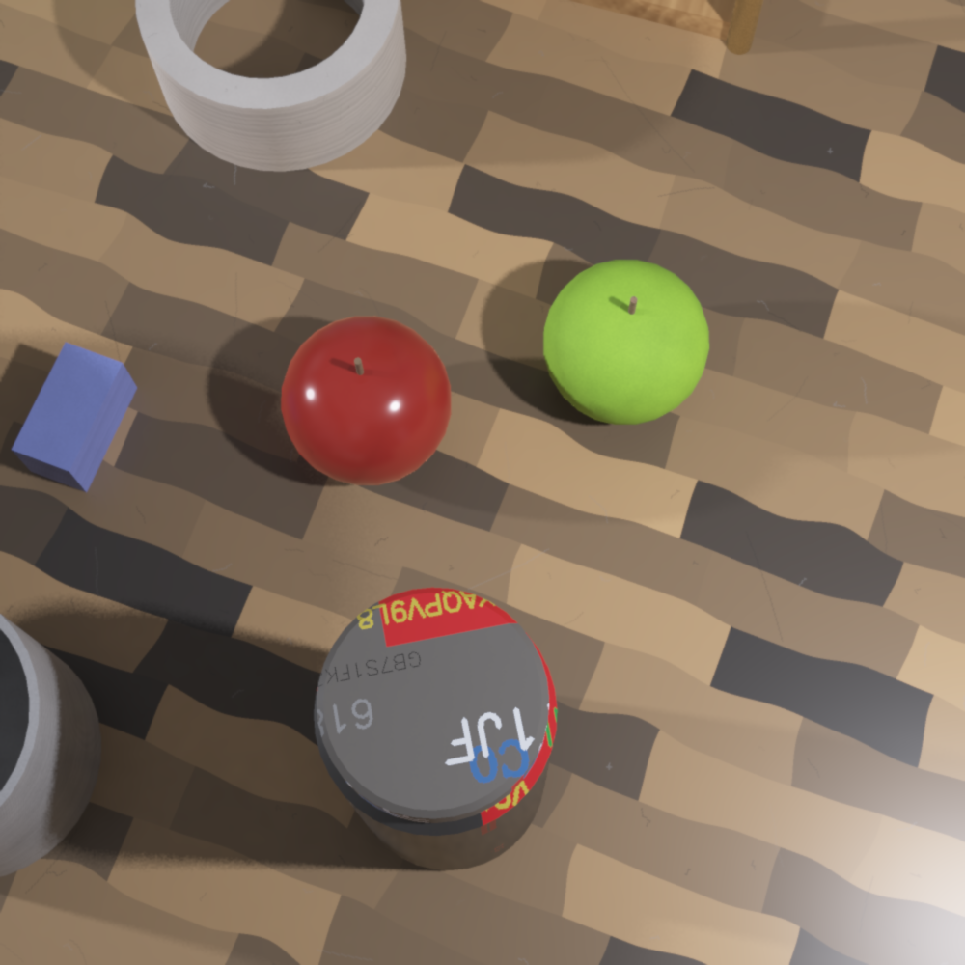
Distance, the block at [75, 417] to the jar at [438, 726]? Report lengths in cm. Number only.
23.2

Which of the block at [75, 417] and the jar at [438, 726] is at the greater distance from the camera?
block

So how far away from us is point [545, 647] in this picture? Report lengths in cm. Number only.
58.8

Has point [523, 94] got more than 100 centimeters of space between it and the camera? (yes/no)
no

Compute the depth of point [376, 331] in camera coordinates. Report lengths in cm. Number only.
56.9

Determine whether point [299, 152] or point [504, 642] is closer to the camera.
point [504, 642]

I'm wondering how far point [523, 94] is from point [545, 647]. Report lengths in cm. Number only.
23.1

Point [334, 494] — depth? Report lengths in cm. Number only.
60.6

